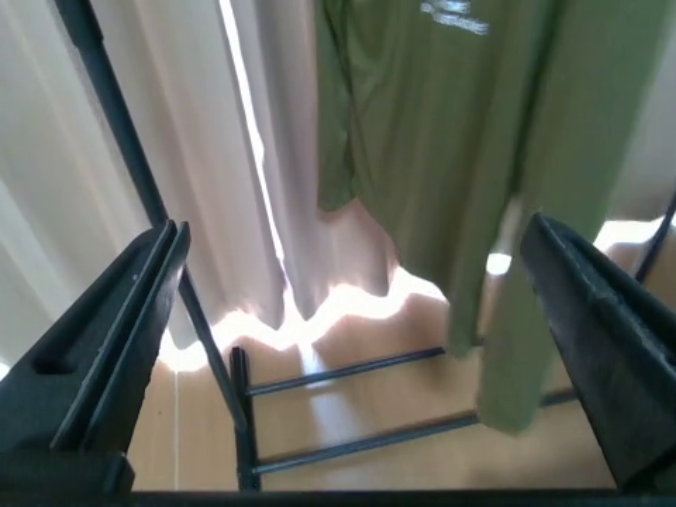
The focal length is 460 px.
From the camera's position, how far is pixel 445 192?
0.522 metres

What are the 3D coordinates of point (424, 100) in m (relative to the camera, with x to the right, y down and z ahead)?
(0.089, -0.159, 0.477)

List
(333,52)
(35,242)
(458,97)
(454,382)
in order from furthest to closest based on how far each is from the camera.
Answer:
1. (454,382)
2. (35,242)
3. (333,52)
4. (458,97)

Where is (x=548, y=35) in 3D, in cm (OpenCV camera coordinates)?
(16.5, -17.1, 36.2)

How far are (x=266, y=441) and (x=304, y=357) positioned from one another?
0.641ft

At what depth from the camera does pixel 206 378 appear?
0.956 meters

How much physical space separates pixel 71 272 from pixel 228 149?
0.374m

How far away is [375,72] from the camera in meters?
0.535

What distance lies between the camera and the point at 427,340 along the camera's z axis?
0.996 m

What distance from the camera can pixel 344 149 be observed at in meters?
0.673

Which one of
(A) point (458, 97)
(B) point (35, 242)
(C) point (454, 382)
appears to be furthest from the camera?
(C) point (454, 382)

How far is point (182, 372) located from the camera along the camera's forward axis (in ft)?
3.181

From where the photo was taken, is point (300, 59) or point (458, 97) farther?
point (300, 59)

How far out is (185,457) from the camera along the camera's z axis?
2.744 feet

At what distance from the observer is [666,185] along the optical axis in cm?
98.5

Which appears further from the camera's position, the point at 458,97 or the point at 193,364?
the point at 193,364

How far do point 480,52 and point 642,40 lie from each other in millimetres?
126

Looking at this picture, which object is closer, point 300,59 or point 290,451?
point 300,59

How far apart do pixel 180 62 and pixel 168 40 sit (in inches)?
1.20

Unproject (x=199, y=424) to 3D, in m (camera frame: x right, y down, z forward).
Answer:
(-0.272, 0.336, 0.880)

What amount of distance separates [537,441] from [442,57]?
0.715m

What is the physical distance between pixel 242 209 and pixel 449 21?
0.454 meters

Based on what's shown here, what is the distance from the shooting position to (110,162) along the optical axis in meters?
0.671
